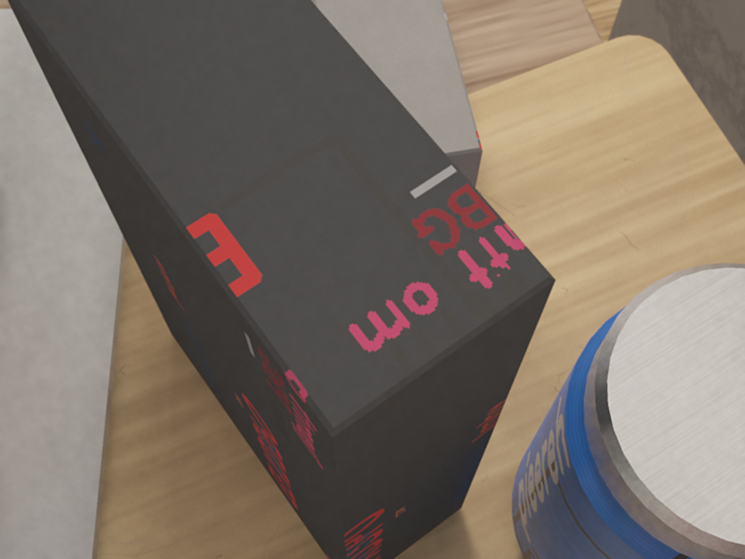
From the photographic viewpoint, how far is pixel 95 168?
21.6 cm

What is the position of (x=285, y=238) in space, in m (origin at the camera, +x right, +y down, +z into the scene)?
(-0.013, -0.006, 0.150)

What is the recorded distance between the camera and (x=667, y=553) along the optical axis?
201mm

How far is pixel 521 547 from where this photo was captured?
28.7 cm

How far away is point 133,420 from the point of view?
12.20 inches

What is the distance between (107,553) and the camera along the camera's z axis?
29.4cm

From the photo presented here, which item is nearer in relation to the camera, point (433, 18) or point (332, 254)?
point (332, 254)

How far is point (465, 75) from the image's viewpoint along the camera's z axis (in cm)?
36.4

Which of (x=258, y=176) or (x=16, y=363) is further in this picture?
(x=16, y=363)

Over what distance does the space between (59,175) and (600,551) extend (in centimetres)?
21.2

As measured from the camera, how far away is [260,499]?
11.83 inches

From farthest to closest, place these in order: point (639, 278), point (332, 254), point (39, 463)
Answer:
point (639, 278) > point (39, 463) > point (332, 254)

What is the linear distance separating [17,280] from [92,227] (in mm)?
28

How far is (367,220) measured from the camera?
152mm

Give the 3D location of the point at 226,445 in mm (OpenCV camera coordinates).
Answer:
(-44, 49, 307)

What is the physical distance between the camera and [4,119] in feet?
1.135

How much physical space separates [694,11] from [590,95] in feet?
2.203

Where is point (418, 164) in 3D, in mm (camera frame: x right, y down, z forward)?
(7, -17, 156)

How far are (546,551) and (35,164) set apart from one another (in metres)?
0.204

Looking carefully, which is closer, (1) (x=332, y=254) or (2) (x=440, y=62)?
(1) (x=332, y=254)

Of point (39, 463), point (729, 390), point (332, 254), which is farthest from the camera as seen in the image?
point (39, 463)

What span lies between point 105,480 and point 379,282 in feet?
0.602

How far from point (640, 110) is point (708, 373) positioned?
177 mm
